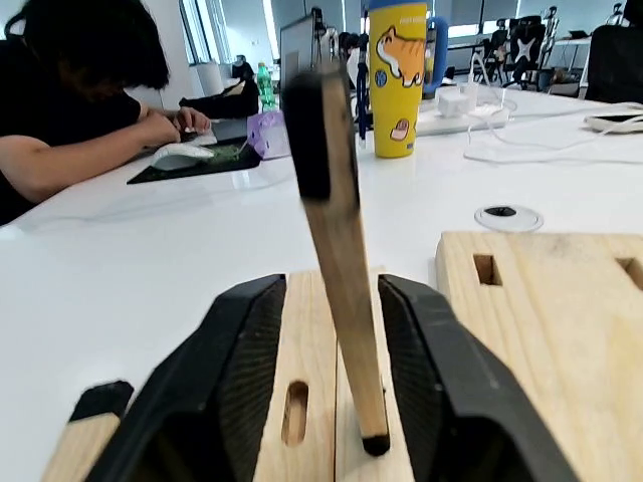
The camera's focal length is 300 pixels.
Ranking pixel column 340, row 449 and the thin wooden leg near column 336, row 231 by depth, the farther comes out as pixel column 340, row 449.
The scene depth at pixel column 350, row 369 is 9.5 cm.
Pixel column 393, row 51 appears at a camera distance of 44.0 cm.
Comparing pixel column 55, row 437 with pixel column 461, row 329, the nearer to the camera is pixel column 461, row 329.
Of pixel column 536, row 314 and pixel column 361, row 249, the more remote from the camera is pixel column 536, row 314.
